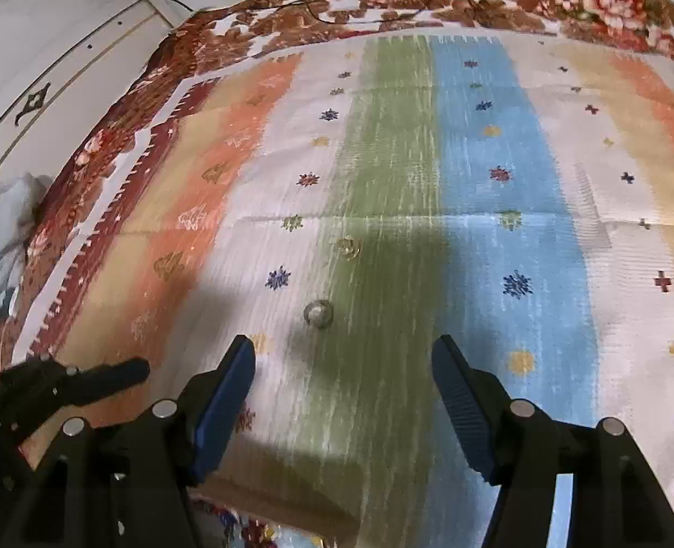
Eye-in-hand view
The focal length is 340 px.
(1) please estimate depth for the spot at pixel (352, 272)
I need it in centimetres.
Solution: Roughly 26.6 centimeters.
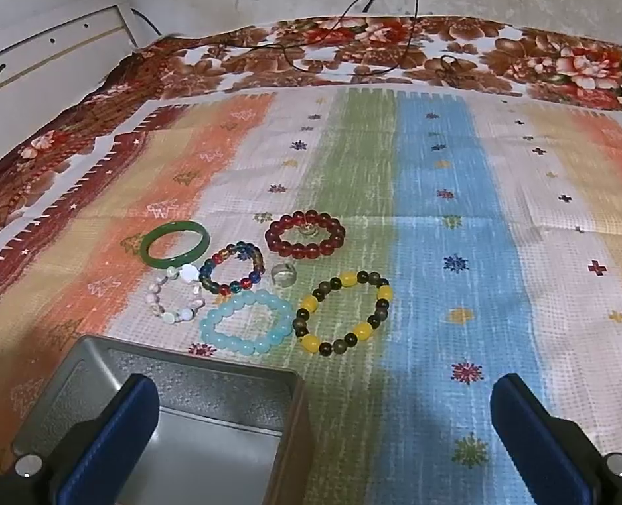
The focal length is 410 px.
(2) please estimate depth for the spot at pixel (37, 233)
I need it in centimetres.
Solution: Roughly 45.5 centimeters.
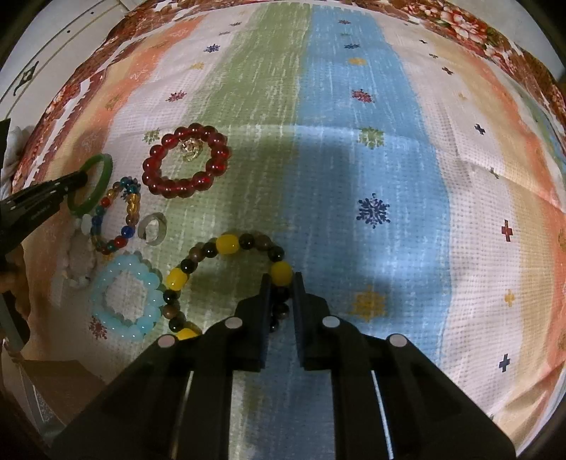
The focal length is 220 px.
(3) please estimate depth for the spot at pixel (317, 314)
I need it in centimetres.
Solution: Roughly 8.2 centimeters.
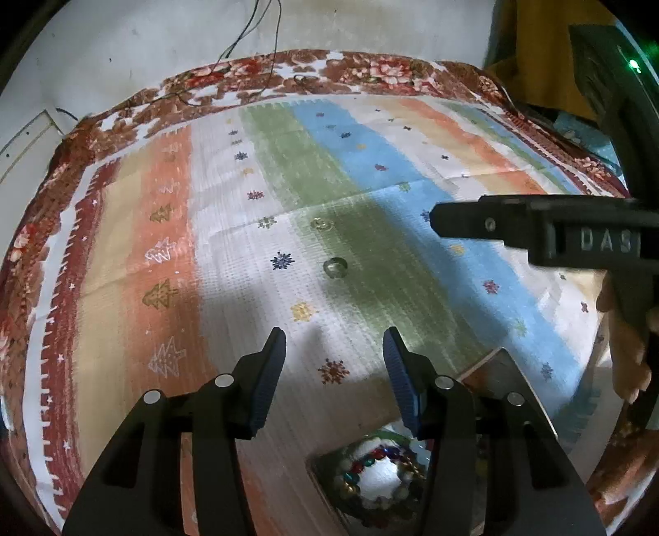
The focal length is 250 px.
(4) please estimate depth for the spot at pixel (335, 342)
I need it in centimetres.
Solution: Roughly 20.3 centimeters.
